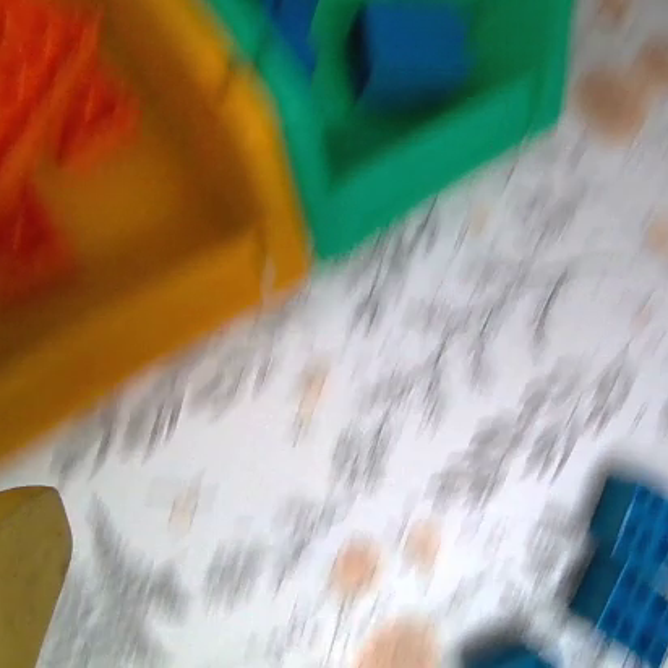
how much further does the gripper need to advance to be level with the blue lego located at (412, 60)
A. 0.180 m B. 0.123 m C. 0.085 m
A.
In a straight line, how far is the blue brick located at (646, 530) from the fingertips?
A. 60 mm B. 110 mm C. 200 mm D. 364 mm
C.
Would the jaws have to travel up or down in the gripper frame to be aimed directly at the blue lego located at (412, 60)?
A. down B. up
B.
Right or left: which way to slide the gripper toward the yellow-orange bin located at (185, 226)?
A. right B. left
B.
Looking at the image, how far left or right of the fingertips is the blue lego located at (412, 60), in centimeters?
1.4 cm to the right
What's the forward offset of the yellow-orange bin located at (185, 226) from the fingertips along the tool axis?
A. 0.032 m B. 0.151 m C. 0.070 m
B.
